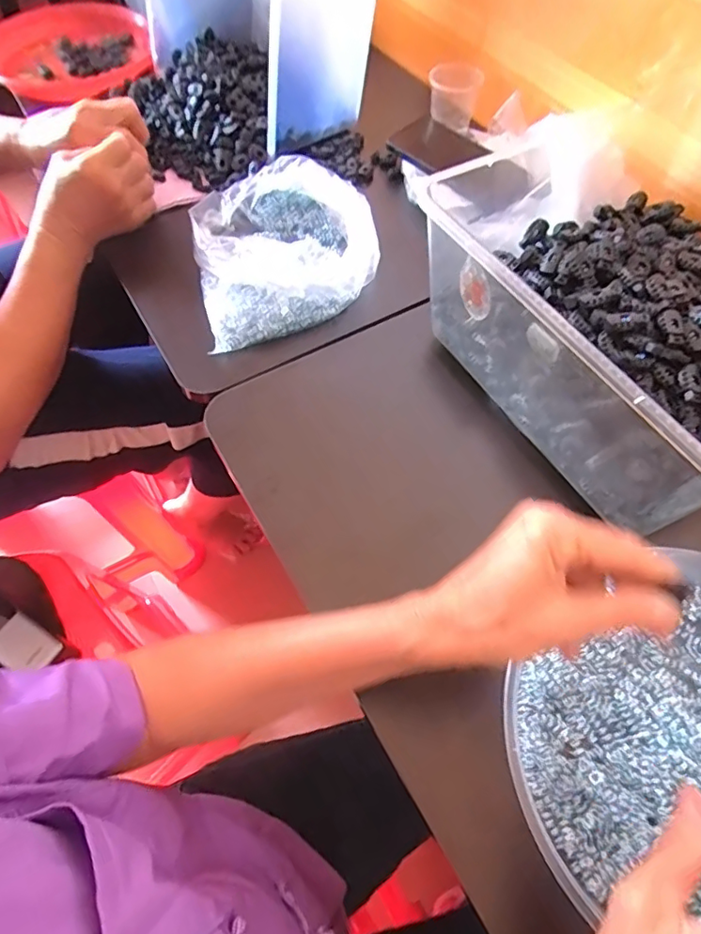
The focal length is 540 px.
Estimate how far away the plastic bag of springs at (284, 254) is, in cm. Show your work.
Opposite edges: (199, 272), (373, 218)
Actual size ≈ 18.3 cm
Size in the image = √((373 - 199)² + (272 - 218)²) = 182 px
Depth = focal length · actual size / size in the image = 540 · 18.3 / 182 = 54.3 cm
